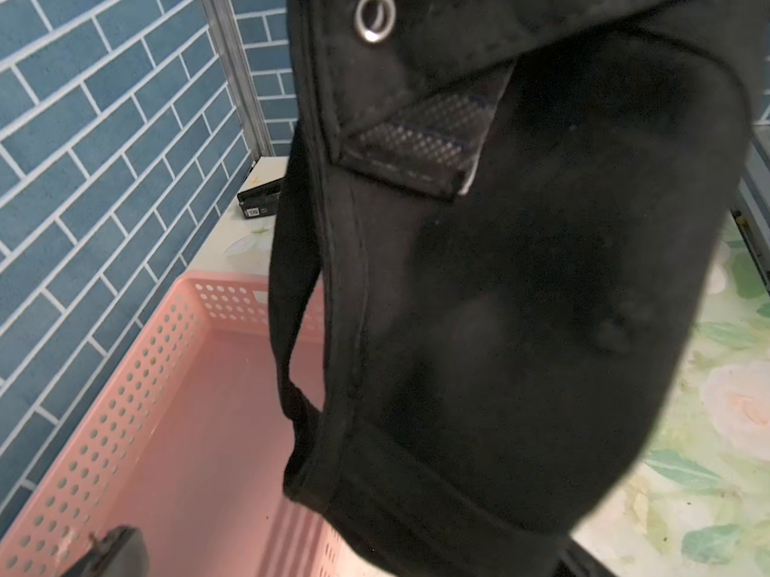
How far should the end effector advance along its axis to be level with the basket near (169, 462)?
Something like 23.9 cm.
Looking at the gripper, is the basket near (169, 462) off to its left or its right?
It's left for the basket near (169, 462).
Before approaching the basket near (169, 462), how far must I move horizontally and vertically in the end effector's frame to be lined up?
You'd move 16.9 cm left and 23.6 cm down.
